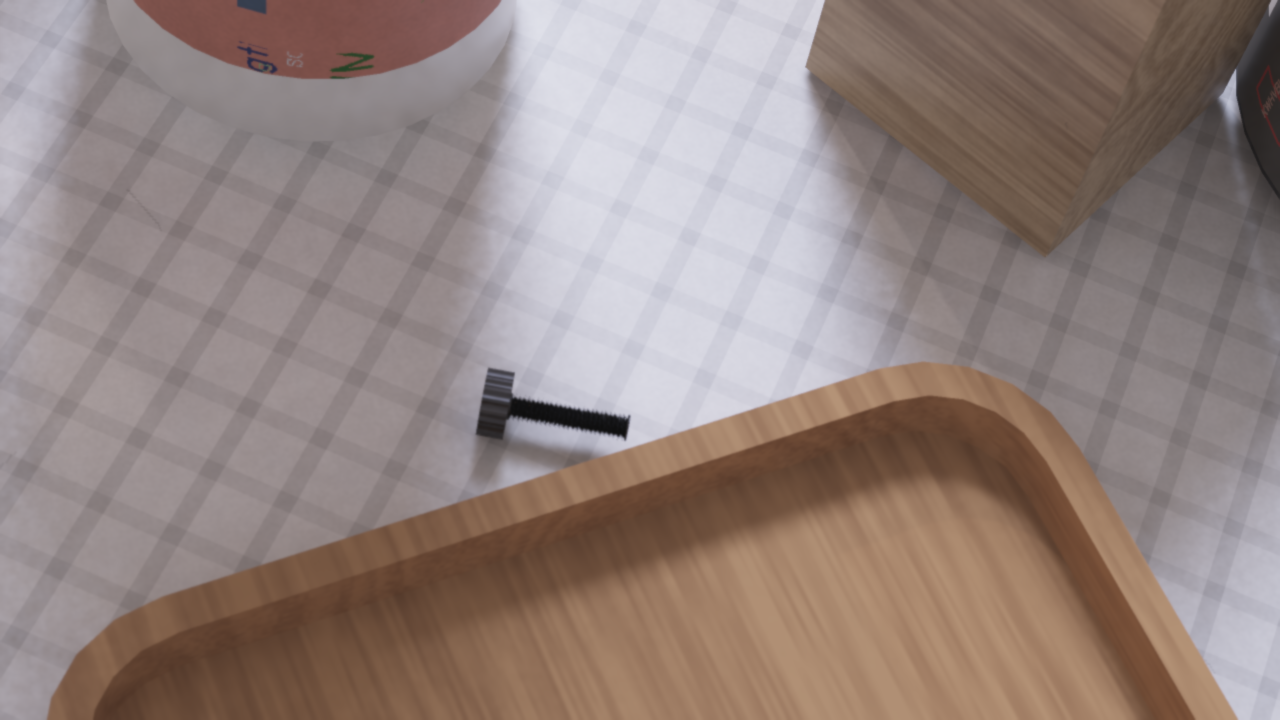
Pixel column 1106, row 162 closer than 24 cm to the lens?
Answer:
no
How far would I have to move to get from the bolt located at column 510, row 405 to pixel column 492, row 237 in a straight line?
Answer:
3.3 cm
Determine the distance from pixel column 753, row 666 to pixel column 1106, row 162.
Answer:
9.4 cm
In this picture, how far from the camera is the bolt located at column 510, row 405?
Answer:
34.8 cm
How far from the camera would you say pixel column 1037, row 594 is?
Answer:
34.7 cm
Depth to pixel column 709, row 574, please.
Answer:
34.2 cm
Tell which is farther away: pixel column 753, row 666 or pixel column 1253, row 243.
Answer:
pixel column 1253, row 243
